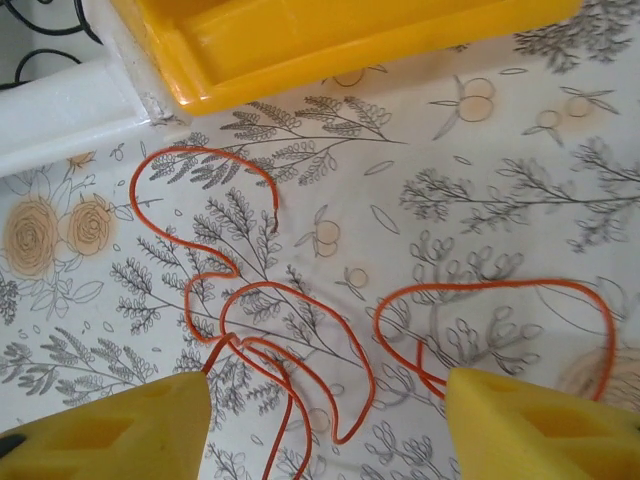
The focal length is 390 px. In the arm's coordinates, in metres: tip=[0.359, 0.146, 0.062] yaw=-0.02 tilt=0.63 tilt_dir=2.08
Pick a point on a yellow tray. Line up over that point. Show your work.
Yellow tray: at (223, 54)
Where the gripper would land: (372, 352)
Gap right in the picture ~ -0.033 m
Gap up in the picture ~ 0.093 m
Picture right, in the arm's axes = (cos(yaw), sin(yaw)) = (cos(-0.02), sin(-0.02)) = (1.000, -0.020)
Picture up, in the arm's axes = (-sin(yaw), cos(yaw)) = (0.020, 1.000)
Move = gap right * picture right + gap up * picture up = -0.033 * (1.000, -0.020) + 0.093 * (0.020, 1.000) = (-0.031, 0.094) m
Goal = tip + move = (0.359, 0.146) + (-0.031, 0.094) = (0.328, 0.240) m
Length of the move = sqrt((-0.031)**2 + 0.094**2) = 0.099 m
Lined up before the move (within 0.02 m)? 0.099 >= 0.02, so no
